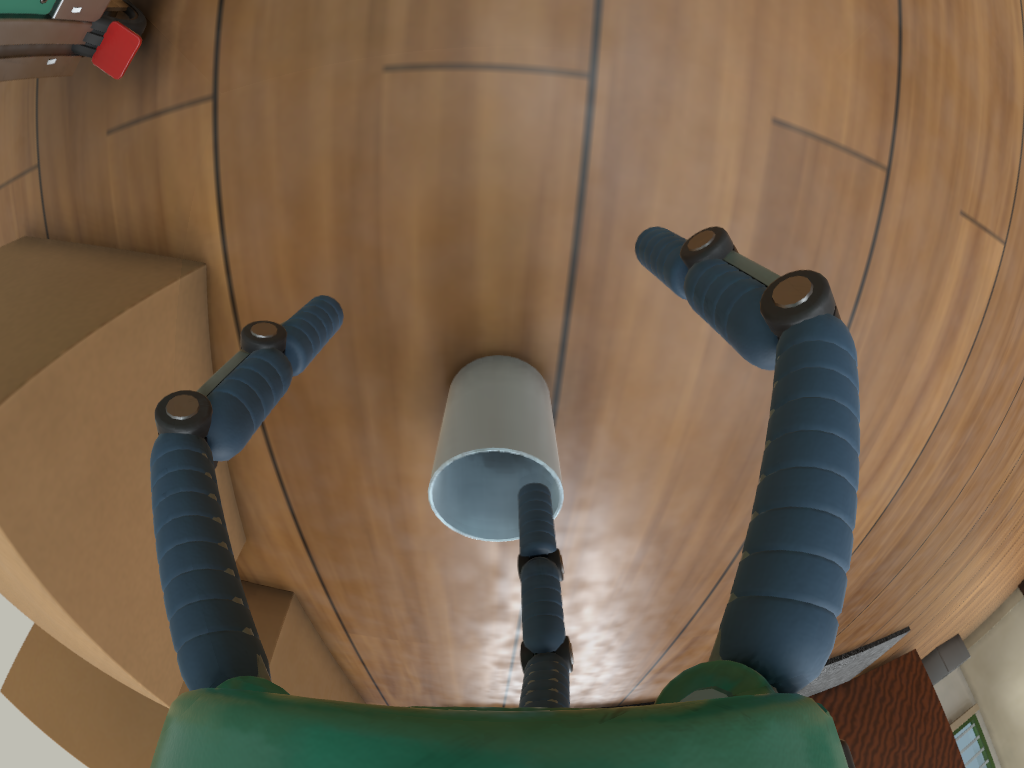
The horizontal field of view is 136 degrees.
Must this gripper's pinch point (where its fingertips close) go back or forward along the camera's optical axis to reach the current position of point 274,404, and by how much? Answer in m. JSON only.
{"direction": "back", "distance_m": 0.060}

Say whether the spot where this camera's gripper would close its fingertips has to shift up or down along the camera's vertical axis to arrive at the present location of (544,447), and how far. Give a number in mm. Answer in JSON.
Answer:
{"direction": "down", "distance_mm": 41}

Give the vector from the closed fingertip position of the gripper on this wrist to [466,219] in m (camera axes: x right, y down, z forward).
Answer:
(-0.024, -0.090, 0.076)

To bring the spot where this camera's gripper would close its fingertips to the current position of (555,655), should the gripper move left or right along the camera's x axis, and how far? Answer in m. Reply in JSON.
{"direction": "right", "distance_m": 0.019}

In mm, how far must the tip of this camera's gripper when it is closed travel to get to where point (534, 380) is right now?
110

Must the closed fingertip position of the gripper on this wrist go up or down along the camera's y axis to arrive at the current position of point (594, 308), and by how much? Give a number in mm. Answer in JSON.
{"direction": "up", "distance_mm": 41}

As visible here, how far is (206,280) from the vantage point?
0.253 metres

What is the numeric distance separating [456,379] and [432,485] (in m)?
0.089

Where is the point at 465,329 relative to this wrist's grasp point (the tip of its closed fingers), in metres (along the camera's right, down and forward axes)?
(-0.027, -0.028, 0.113)

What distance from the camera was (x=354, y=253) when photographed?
0.252 meters

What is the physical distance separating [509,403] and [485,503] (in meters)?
0.071

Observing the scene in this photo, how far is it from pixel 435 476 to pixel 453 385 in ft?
0.277

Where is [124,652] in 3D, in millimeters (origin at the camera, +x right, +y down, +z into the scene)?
(-271, 188, 170)

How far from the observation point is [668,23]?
0.581 ft

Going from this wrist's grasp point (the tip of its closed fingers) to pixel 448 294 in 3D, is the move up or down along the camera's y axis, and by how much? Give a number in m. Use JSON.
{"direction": "up", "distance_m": 0.049}

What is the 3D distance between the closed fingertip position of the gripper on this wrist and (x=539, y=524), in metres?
0.070

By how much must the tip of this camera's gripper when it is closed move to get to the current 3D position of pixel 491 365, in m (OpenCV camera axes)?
(-0.010, -0.004, 0.108)

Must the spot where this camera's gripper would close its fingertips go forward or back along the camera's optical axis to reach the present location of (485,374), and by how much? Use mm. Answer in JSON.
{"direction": "forward", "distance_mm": 99}

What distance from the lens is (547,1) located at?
0.570ft

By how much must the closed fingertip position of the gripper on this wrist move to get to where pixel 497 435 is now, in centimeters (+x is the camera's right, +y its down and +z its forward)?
(-0.4, 3.4, 4.5)
